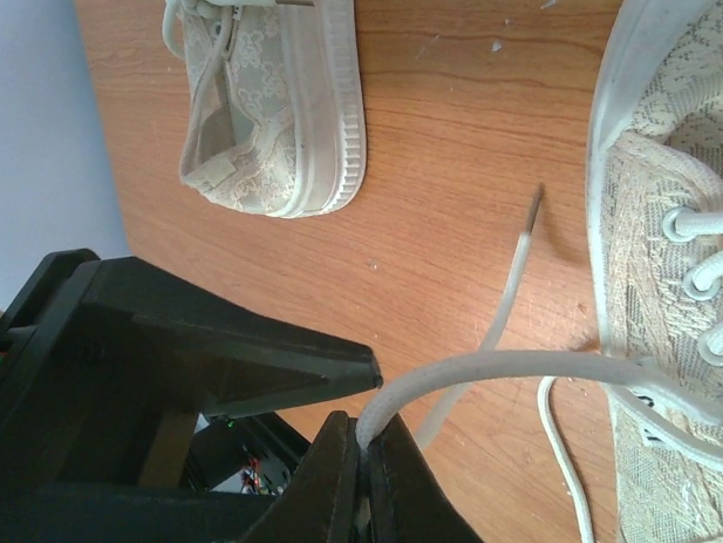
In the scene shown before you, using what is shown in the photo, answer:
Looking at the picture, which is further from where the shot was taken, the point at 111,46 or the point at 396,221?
the point at 111,46

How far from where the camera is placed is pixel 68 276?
13.7 cm

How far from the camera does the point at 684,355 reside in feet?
0.387

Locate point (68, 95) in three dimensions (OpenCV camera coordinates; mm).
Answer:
(-365, -219, 561)

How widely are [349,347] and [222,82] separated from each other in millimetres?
175

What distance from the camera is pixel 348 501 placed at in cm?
6.4

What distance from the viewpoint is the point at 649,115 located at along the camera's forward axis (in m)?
0.115

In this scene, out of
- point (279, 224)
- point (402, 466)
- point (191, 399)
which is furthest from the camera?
point (279, 224)

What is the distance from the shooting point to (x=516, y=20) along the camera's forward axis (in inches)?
6.90

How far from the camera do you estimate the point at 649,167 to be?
0.118 m

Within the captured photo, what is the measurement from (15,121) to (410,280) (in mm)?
548

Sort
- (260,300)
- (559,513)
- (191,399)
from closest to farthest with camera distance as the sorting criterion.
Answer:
(191,399) < (559,513) < (260,300)

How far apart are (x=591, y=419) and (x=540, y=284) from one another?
0.217 feet

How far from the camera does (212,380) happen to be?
14.8cm

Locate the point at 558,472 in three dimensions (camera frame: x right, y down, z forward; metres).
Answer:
(0.099, 0.101, 0.230)

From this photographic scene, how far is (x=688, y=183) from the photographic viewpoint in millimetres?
113

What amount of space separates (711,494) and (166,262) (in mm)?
535

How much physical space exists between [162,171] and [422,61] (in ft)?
1.128

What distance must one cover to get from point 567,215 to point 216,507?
0.163 meters

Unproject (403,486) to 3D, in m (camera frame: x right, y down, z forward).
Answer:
(0.006, 0.029, 0.063)

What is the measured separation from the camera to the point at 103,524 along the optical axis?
0.089m

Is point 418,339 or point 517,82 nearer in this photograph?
point 517,82

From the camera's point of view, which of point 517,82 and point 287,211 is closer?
point 517,82
